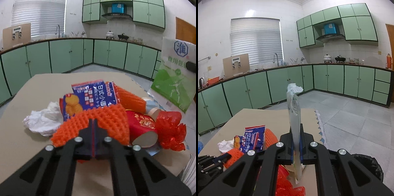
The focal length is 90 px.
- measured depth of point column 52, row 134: 6.8 in
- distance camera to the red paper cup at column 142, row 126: 5.8 in
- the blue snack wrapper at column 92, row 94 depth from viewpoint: 7.7 in
